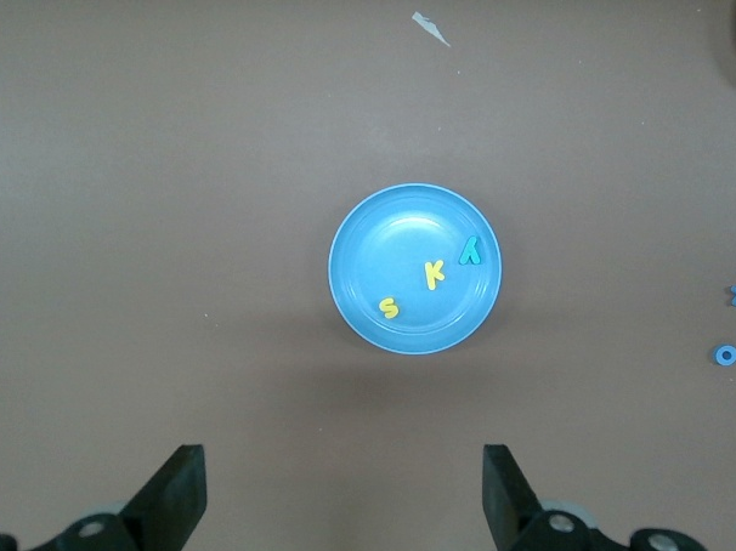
**Question:** In this image, is pixel (333, 388) over 100 cm away from the camera? Yes or no?
**Answer:** No.

**Question:** What's the as-the-crow-flies distance from the blue plate at (397, 242) to pixel (272, 373)?
**Answer:** 22.5 cm.

**Question:** Give me the range from the camera to pixel (333, 248).
**Answer:** 53.7 cm.

**Question:** In three-dimensional space, how far apart are pixel (735, 84) and pixel (664, 112)?
**Answer:** 8.1 cm.

**Question:** I'm wondering how far pixel (333, 388) is from pixel (333, 248).
**Answer:** 17.9 cm.

**Question:** need distance pixel (454, 118) to pixel (373, 3)
**Answer:** 15.8 cm.

